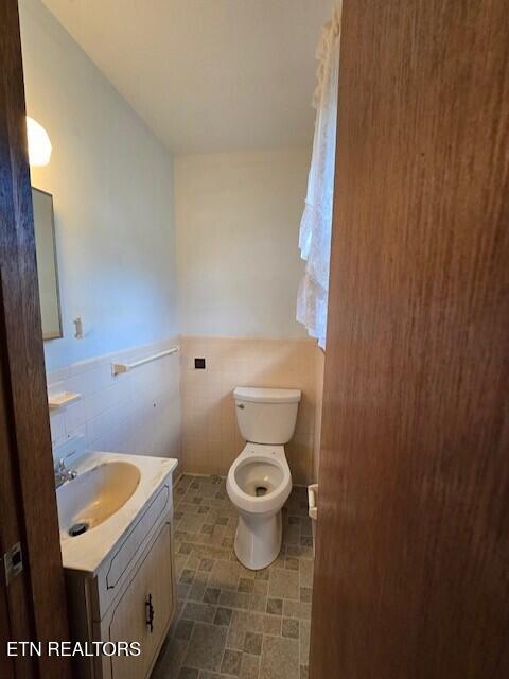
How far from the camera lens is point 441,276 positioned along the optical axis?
0.86ft

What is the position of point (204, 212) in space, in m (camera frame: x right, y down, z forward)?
(-0.37, -0.94, 2.14)

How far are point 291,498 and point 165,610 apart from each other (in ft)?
3.84

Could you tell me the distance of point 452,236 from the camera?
25 centimetres

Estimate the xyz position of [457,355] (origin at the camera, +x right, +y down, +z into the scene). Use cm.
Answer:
(17, 1, 24)

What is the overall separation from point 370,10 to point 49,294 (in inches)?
47.4

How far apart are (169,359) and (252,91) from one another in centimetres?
167

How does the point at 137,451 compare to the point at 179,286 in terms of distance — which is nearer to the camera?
the point at 137,451

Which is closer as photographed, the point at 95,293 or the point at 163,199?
the point at 95,293

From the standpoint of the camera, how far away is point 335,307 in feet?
2.07

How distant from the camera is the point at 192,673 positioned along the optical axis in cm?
113

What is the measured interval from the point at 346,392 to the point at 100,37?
5.41 feet

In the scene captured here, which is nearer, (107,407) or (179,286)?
(107,407)

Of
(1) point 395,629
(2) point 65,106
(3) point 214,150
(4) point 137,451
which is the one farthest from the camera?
(3) point 214,150

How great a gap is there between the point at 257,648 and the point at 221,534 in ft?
2.10

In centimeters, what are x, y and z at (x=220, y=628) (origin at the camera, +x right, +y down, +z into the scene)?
(-15, 129, 129)

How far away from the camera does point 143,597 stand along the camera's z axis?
1.00 meters

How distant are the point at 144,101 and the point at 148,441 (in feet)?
6.36

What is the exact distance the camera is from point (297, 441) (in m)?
2.22

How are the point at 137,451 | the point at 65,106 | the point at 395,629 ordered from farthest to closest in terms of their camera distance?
the point at 137,451, the point at 65,106, the point at 395,629

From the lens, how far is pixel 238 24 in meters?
1.11

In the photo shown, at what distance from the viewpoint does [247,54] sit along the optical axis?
1252 mm

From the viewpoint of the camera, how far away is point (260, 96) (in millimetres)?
1515
